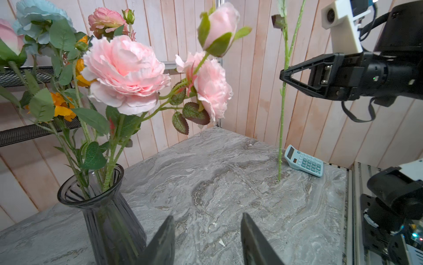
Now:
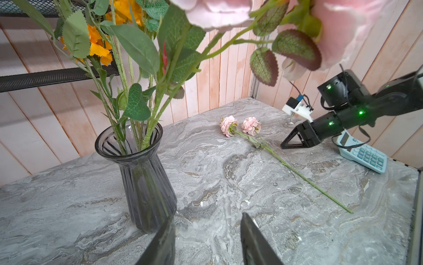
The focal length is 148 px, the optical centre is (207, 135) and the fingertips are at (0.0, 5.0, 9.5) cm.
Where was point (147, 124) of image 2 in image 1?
[106, 169]
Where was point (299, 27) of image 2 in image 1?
[195, 101]
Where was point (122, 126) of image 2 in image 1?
[85, 173]
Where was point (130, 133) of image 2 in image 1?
[94, 178]
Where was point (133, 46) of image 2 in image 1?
[89, 119]
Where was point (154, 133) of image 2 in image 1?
[116, 174]
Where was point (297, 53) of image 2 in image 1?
[194, 116]
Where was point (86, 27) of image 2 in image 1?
[51, 96]
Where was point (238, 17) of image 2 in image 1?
[148, 107]
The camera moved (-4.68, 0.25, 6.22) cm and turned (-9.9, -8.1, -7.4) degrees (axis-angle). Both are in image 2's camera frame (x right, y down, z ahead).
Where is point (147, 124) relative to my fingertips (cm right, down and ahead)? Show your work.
Same point in image 1: (106, 169)
Lens distortion: small
Without the rotation = (106, 169) rotated by (9.9, 8.1, 7.4) degrees = (134, 131)
Shift in x = 134 − 147 = -13 px
Pixels from centre = 134 − 207 = -73 px
Depth = (focal length × move right − pixels from centre × move ahead) ÷ shift = (148 × (-4.68) − (-73) × 6.22) ÷ (-13) = (-692.64 − (-454.06)) ÷ (-13) = -238.58 ÷ (-13) = 18.4 cm
Right of the camera = (x − centre x) × depth ÷ focal length = (147 − 207) × 18.4 ÷ 148 = -7.5 cm
Down from the camera = (y − centre y) × depth ÷ focal length = (124 − 135) × 18.4 ÷ 148 = -1.4 cm
From the fingertips = (right, down, depth) − fingertips = (-7.5, -1.4, 18.4) − (0.0, 5.0, 9.5) = (-7.5, -6.4, 8.9) cm
Would closing now pinch that exact spot? no
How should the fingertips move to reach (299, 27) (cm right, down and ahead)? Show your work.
Same point in image 1: (195, 101)
Lens distortion: small
Without the rotation = (195, 101) rotated by (9.9, 8.1, 7.4) degrees = (222, 73)
Shift in x = 222 − 299 = -77 px
Pixels from centre = 222 − 207 = 15 px
Depth = (focal length × move right − pixels from centre × move ahead) ÷ shift = (148 × (-4.68) − 15 × 6.22) ÷ (-77) = (-692.64 − 93.3) ÷ (-77) = -785.94 ÷ (-77) = 10.2 cm
Right of the camera ≈ 6.3 cm
Down from the camera ≈ -6.9 cm
From the fingertips = (right, down, depth) − fingertips = (6.3, -6.9, 10.2) − (0.0, 5.0, 9.5) = (6.3, -11.9, 0.7) cm
Would closing now pinch that exact spot? no
